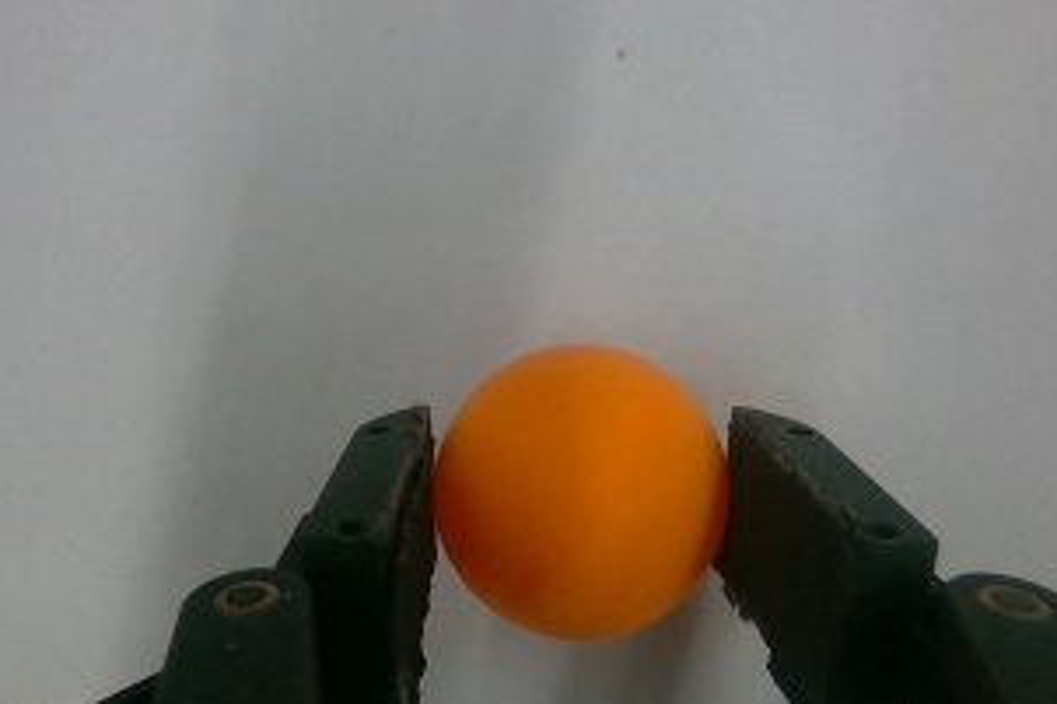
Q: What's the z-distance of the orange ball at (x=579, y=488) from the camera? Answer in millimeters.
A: Around 84mm
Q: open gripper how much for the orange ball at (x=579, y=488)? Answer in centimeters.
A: Around 3.5cm
